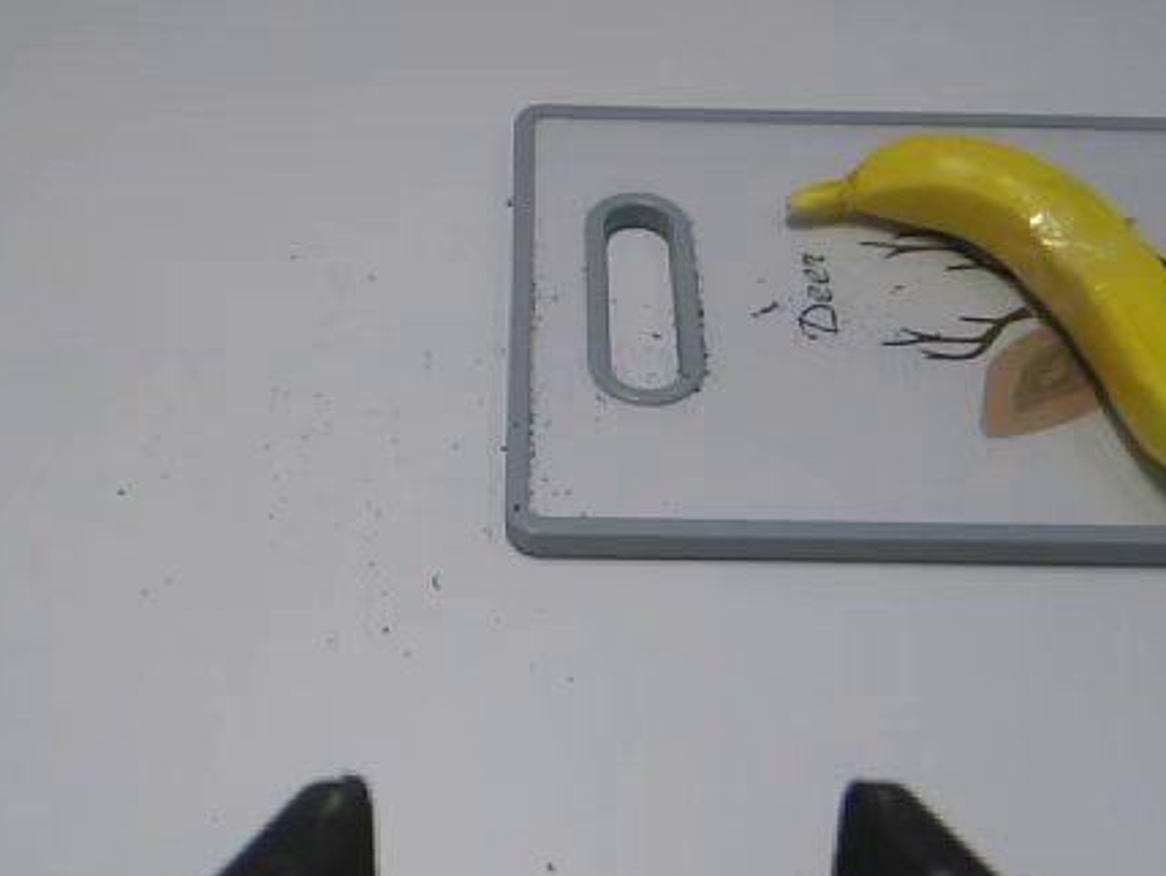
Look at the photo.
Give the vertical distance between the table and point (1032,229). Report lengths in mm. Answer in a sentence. It's 28 millimetres up.
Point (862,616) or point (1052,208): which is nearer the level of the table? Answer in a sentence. Point (862,616) is lower.
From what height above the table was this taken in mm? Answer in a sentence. It's 331 millimetres up.
